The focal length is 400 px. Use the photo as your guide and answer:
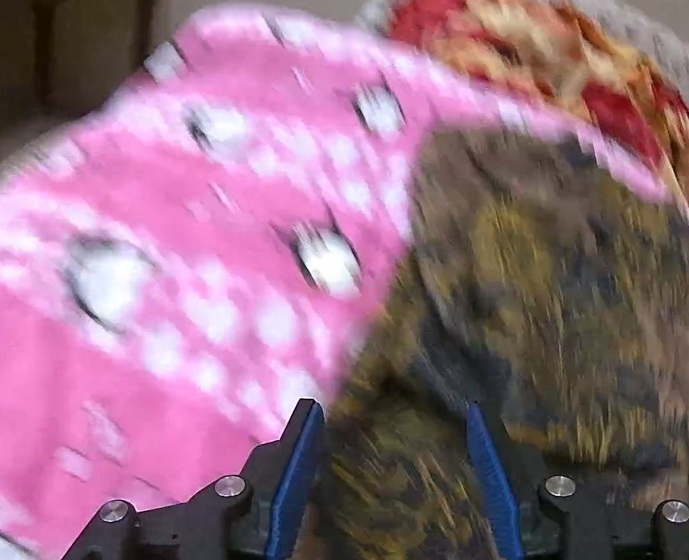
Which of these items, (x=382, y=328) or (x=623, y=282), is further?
(x=623, y=282)

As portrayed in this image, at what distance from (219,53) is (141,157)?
0.13 meters

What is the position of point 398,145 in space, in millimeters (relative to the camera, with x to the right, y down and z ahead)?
(35, -91, 260)

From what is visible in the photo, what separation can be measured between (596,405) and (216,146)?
25.8 cm

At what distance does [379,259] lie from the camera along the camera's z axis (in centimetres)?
21.2

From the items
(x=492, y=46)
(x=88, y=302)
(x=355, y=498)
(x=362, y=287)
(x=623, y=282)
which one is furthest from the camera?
(x=492, y=46)

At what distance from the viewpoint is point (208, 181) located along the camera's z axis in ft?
0.71

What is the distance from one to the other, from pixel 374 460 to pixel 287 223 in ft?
0.42

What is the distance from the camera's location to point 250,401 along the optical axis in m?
0.14

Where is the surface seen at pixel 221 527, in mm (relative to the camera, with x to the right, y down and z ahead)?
(-25, 45, 63)

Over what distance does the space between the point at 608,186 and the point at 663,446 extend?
0.20 metres

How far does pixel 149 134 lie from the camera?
232 mm

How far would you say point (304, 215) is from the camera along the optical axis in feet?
0.71

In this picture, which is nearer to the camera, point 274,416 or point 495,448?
point 495,448

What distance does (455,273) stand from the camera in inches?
7.51

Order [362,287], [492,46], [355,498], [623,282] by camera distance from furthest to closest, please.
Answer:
1. [492,46]
2. [623,282]
3. [362,287]
4. [355,498]

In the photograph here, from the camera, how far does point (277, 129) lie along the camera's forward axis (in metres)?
0.26

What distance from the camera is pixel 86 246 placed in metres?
0.17

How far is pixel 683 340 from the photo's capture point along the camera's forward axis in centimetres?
20.2

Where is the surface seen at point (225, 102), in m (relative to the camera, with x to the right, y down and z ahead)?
(-0.089, -0.128, 0.265)

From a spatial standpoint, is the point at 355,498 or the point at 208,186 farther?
the point at 208,186

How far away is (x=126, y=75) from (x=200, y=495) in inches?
68.65

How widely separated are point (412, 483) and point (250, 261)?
120mm
